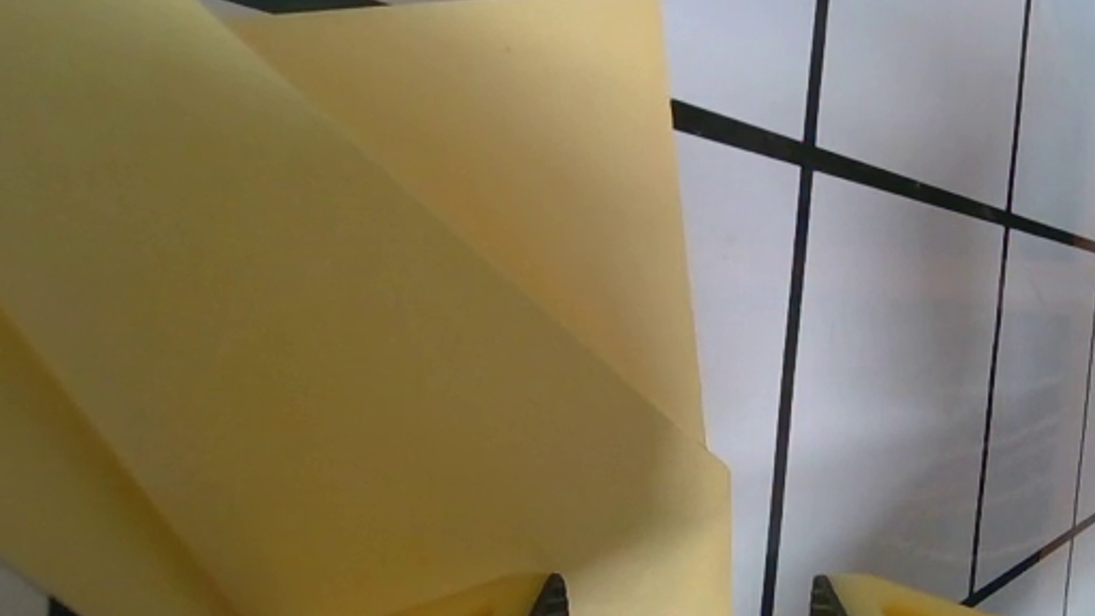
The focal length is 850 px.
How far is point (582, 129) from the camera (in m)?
0.099
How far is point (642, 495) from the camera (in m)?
0.111
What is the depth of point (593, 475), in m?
0.104
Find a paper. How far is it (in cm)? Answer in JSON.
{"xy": [353, 420], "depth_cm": 8.0}
